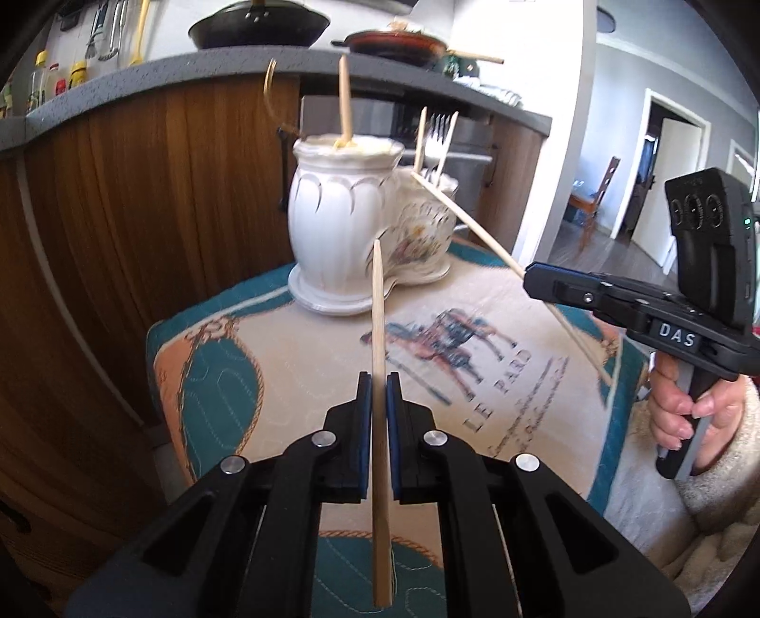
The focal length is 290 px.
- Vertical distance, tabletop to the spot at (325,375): 0 cm.
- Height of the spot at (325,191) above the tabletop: 12 cm.
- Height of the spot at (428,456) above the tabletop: 10 cm.
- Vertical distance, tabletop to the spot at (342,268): 6 cm.
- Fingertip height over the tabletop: 7 cm.
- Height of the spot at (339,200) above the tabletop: 11 cm.
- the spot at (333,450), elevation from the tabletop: 10 cm.
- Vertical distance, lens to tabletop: 18 cm.
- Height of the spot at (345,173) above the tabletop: 13 cm.
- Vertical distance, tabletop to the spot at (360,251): 7 cm.
